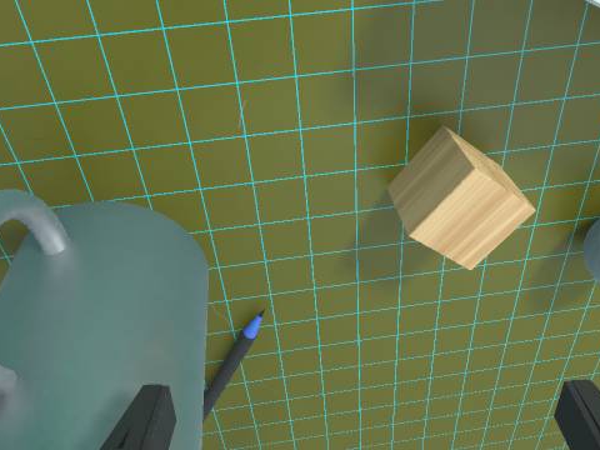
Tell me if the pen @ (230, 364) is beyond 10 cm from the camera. Yep
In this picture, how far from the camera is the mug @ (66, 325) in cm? 16.4 cm
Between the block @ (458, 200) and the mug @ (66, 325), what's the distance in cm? 14.0 cm
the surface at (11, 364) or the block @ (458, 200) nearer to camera The surface at (11, 364)
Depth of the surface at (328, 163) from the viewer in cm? 21.9 cm
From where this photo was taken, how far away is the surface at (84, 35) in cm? 17.9 cm
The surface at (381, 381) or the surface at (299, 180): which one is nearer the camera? The surface at (299, 180)
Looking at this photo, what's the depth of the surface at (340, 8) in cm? 18.3 cm
